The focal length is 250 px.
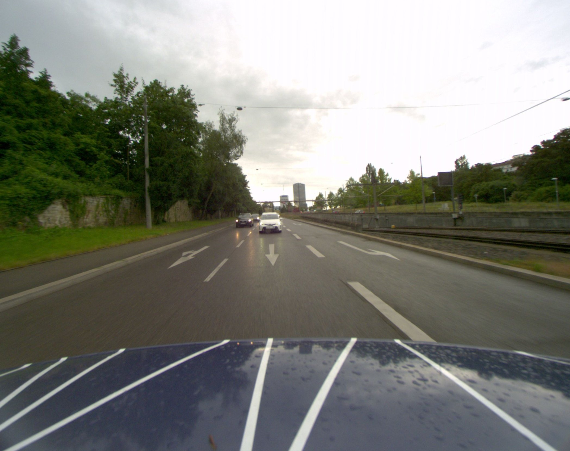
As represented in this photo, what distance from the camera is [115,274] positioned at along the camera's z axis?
7.03m

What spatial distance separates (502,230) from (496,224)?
21.5 feet

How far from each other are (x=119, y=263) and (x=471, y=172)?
9551cm

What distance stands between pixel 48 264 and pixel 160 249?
3.89 metres

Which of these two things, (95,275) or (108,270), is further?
(108,270)

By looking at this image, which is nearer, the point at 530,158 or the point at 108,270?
the point at 108,270

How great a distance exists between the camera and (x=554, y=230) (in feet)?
65.0

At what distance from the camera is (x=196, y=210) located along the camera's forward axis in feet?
135

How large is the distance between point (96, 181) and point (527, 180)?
65552 millimetres

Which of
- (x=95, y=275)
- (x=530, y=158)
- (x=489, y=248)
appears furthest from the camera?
(x=530, y=158)

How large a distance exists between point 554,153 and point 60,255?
216ft

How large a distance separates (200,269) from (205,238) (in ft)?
32.2

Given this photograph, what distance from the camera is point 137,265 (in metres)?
8.28

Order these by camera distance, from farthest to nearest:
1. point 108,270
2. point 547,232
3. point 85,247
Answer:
point 547,232, point 85,247, point 108,270

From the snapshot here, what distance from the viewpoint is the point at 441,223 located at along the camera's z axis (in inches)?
1293

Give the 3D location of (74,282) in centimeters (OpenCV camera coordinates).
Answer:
(-521, 139, 583)

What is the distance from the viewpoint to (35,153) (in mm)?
14187

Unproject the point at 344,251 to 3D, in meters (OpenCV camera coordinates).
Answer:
(2.29, 1.03, 10.08)

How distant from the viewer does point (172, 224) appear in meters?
25.9

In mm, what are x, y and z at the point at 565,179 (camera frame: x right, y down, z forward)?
(46825, -7887, 44249)

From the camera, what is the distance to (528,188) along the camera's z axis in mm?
47511

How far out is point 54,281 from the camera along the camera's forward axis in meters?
5.83

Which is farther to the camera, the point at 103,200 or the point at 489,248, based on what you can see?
the point at 103,200
